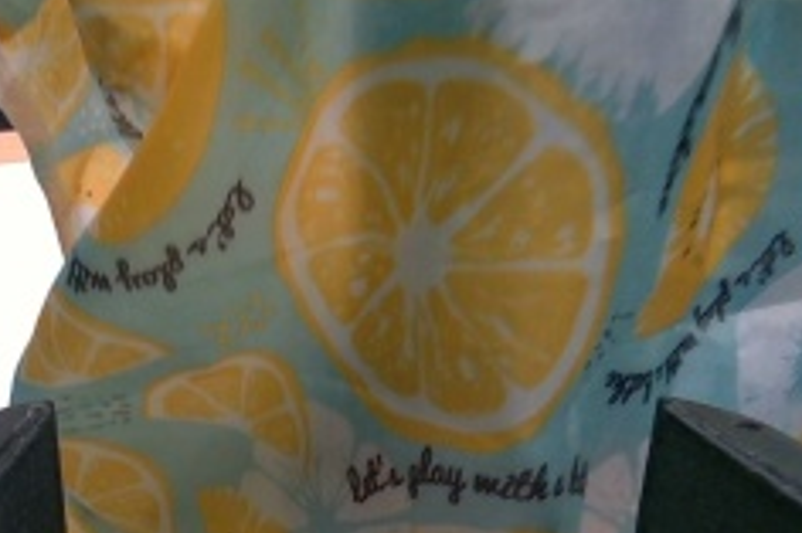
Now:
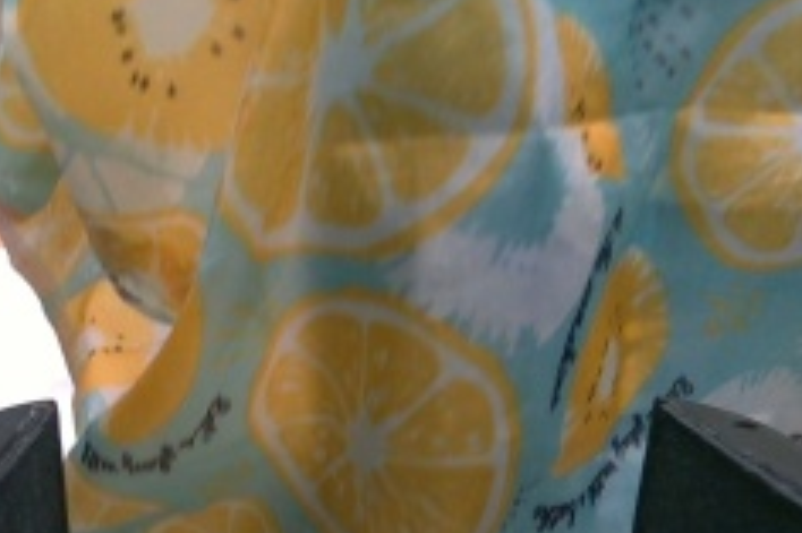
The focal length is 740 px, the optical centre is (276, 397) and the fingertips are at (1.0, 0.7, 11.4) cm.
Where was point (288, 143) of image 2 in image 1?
out of view
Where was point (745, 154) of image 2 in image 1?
out of view
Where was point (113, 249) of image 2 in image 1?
[111, 51]
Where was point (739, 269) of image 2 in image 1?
out of view
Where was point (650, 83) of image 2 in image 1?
out of view
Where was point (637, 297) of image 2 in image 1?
[740, 127]
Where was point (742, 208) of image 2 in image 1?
out of view
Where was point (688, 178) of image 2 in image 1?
out of view
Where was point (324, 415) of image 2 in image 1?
[368, 233]
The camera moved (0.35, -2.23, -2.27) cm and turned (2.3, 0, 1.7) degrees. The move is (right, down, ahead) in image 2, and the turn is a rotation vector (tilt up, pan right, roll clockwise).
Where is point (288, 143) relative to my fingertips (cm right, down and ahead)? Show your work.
Match in image 1: out of view, so can't triangulate
Depth: about 10.2 cm
Right of the camera = (x - centre x) * depth / focal length = (288 - 276) * 10.2 / 740 = 0.2 cm
Down from the camera = (y - centre y) * depth / focal length = (143 - 397) * 10.2 / 740 = -3.5 cm
Offset = (right, down, depth) - fingertips = (0.2, -3.5, 10.2) - (1.0, 0.7, 11.4) = (-0.8, -4.2, -1.2) cm
Between the fingers? no
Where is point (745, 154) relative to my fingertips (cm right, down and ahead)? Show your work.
Match in image 1: out of view, so can't triangulate
Depth: about 13.1 cm
Right of the camera = (x - centre x) * depth / focal length = (745 - 276) * 13.1 / 740 = 8.3 cm
Down from the camera = (y - centre y) * depth / focal length = (154 - 397) * 13.1 / 740 = -4.3 cm
Offset = (right, down, depth) - fingertips = (8.3, -4.3, 13.1) - (1.0, 0.7, 11.4) = (7.3, -5.0, 1.7) cm
Between the fingers? no
